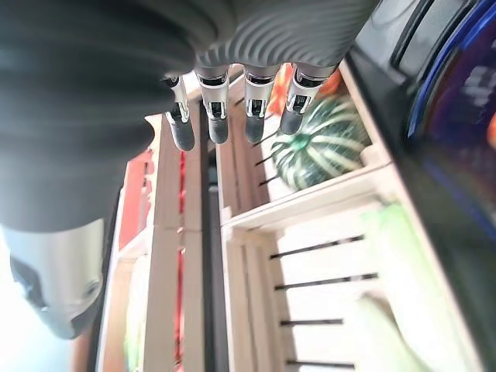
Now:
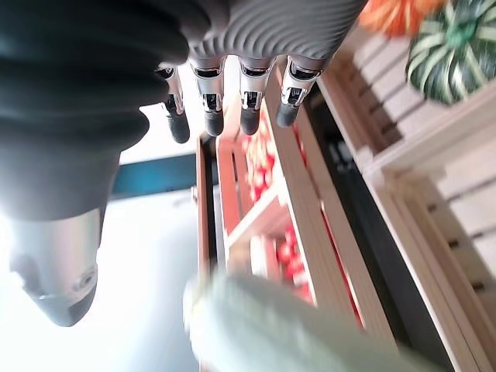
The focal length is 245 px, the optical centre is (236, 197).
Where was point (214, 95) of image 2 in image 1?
on the gripper
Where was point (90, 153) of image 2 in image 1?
on the gripper
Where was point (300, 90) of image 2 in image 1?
on the gripper
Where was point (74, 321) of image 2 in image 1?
on the gripper
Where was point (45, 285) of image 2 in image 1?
on the gripper
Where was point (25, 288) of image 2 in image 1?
on the gripper
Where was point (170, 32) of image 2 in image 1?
on the gripper
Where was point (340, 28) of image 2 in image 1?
on the gripper
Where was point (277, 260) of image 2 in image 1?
hidden
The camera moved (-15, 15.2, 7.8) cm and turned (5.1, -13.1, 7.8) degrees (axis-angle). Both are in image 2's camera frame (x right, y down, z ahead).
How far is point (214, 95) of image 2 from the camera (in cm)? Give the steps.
In image 1: it moves with the camera, so can't triangulate
Depth by eye ≈ 15.4 cm
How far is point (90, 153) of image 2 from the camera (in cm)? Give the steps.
In image 1: it moves with the camera, so can't triangulate
Depth by eye ≈ 6.0 cm
